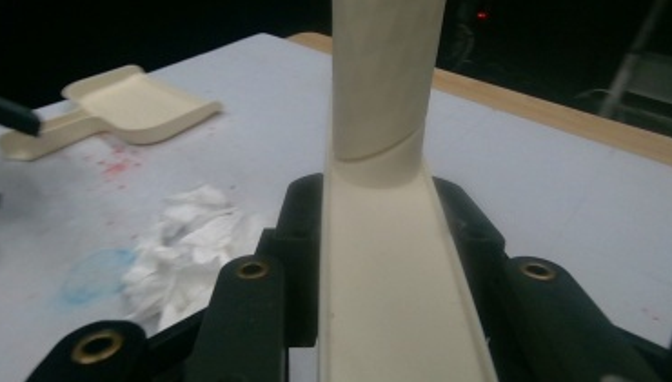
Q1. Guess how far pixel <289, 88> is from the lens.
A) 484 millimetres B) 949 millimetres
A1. A) 484 millimetres

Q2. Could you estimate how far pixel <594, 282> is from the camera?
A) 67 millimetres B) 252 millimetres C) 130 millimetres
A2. B) 252 millimetres

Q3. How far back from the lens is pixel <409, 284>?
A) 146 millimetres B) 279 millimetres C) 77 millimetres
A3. C) 77 millimetres

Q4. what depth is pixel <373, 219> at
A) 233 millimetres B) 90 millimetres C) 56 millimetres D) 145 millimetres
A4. B) 90 millimetres

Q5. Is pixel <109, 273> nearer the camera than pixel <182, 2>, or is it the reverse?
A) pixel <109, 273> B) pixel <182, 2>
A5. A) pixel <109, 273>

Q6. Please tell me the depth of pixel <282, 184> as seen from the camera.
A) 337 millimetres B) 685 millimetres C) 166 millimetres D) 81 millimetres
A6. A) 337 millimetres

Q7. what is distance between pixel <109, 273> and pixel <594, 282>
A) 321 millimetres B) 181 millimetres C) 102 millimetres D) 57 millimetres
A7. A) 321 millimetres

